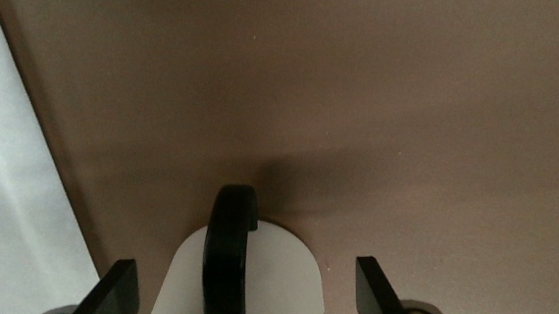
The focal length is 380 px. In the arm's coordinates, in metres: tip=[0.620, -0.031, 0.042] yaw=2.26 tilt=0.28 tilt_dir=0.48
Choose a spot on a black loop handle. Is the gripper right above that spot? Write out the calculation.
Black loop handle: pixel (234, 213)
Spot straight below the gripper: (248, 264)
Gap right in the picture ≈ -0.004 m
Gap up in the picture ≈ 0.024 m
Picture right, in the arm's axes = (cos(yaw), sin(yaw)) = (cos(2.26), sin(2.26)) = (-0.636, 0.772)
Picture up, in the arm's axes = (-sin(yaw), cos(yaw)) = (-0.772, -0.636)
Move = gap right * picture right + gap up * picture up = -0.004 * (-0.636, 0.772) + 0.024 * (-0.772, -0.636) = (-0.016, -0.018) m
Target = tip + move = (0.620, -0.031) + (-0.016, -0.018) = (0.604, -0.049) m
Distance to move = sqrt((-0.016)^2 + (-0.018)^2) = 0.024 m
Lined up (within 0.02 m)? 0.024 >= 0.02, so no
